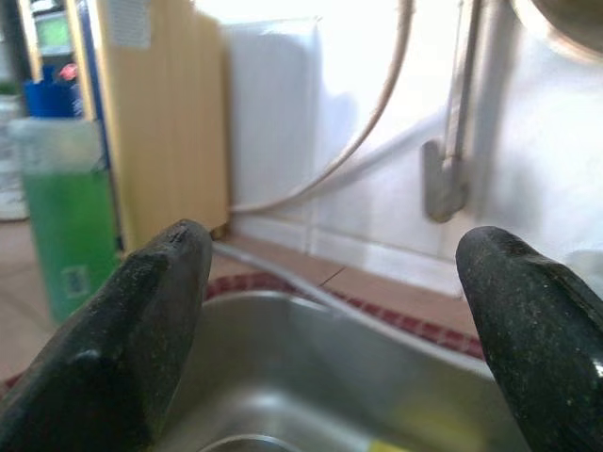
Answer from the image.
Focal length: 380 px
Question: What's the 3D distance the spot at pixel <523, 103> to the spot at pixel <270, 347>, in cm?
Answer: I get 33.8 centimeters.

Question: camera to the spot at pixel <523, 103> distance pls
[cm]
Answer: Close to 31.9 centimeters.

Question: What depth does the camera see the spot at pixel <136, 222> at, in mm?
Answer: I'd estimate 376 millimeters.

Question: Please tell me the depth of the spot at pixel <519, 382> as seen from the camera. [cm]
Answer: The spot at pixel <519, 382> sits about 7.4 centimeters away.

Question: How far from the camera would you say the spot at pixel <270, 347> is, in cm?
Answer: The camera is 41.2 centimeters from the spot at pixel <270, 347>.

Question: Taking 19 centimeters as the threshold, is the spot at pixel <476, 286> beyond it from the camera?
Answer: no

